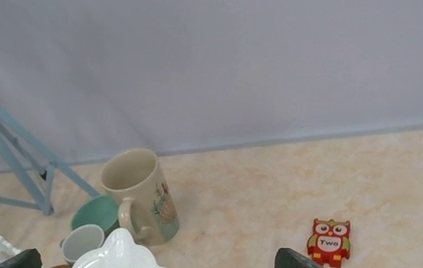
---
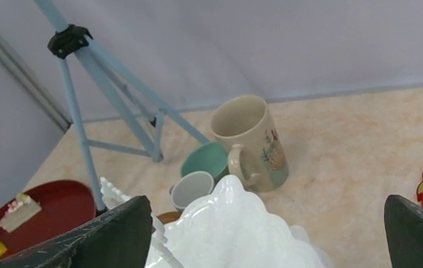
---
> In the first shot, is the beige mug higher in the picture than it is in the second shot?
No.
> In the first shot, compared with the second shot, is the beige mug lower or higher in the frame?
Lower.
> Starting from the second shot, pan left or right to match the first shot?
Right.
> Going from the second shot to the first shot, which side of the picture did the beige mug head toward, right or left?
Left.
